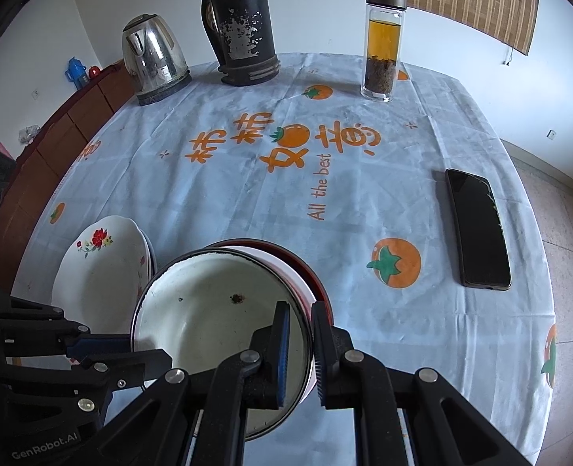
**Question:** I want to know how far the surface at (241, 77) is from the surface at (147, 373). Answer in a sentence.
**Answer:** The straight-line distance between the surface at (241, 77) and the surface at (147, 373) is 51.9 centimetres.

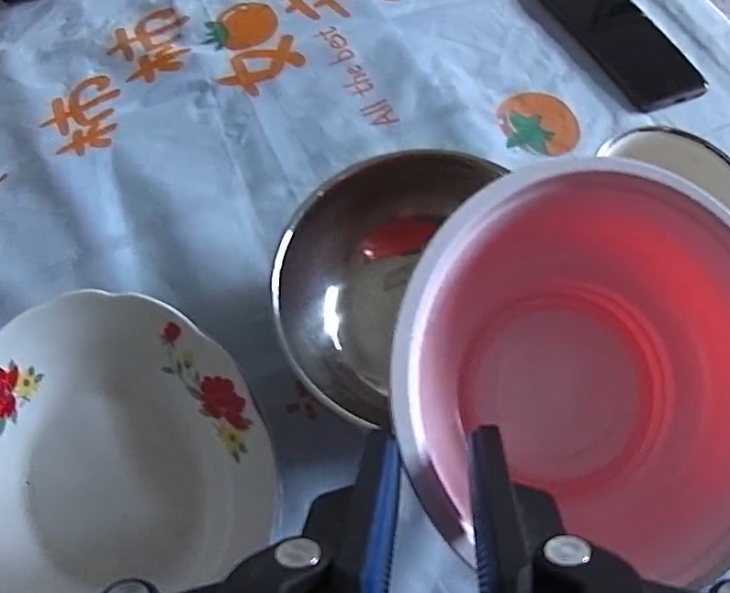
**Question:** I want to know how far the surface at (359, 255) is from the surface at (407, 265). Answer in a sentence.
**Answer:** The straight-line distance between the surface at (359, 255) and the surface at (407, 265) is 2.2 centimetres.

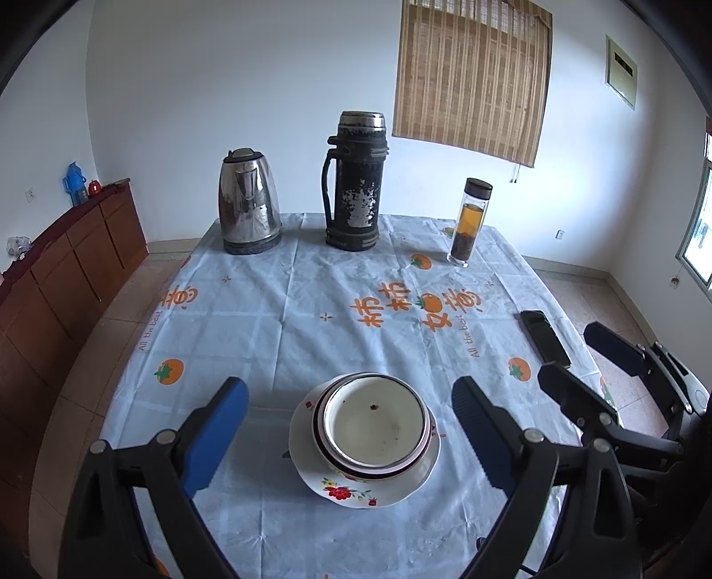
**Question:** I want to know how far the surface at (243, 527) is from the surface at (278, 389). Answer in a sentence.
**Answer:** The straight-line distance between the surface at (243, 527) and the surface at (278, 389) is 20.8 centimetres.

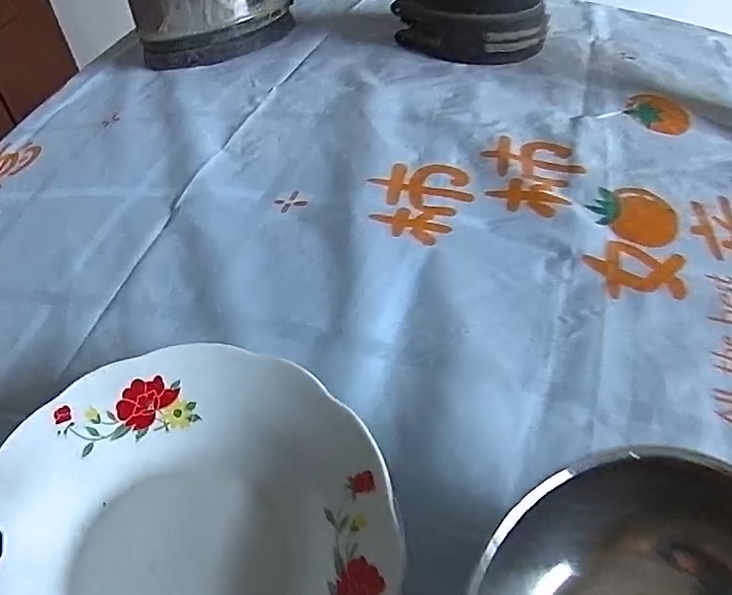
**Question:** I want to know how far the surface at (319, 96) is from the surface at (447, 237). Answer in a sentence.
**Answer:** The straight-line distance between the surface at (319, 96) and the surface at (447, 237) is 20.8 centimetres.

